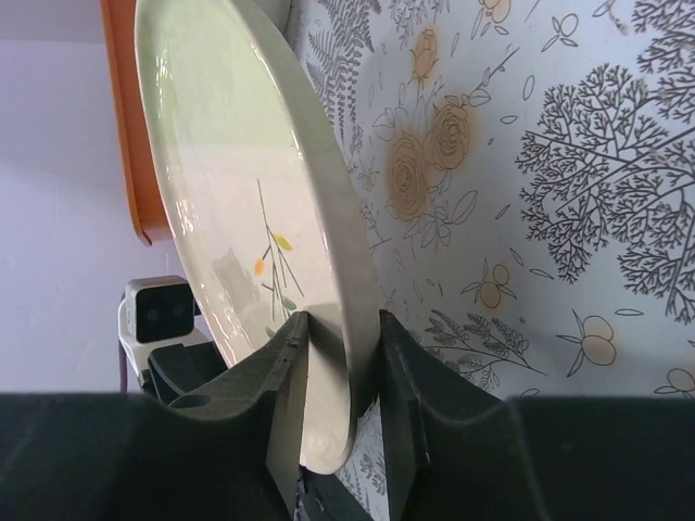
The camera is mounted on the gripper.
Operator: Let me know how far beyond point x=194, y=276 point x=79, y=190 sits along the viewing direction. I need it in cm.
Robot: 56.0 cm.
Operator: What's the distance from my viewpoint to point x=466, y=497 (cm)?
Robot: 4.7 cm.
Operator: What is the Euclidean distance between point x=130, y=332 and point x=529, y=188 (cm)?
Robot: 27.0 cm.
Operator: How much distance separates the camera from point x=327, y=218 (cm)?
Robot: 10.7 cm.
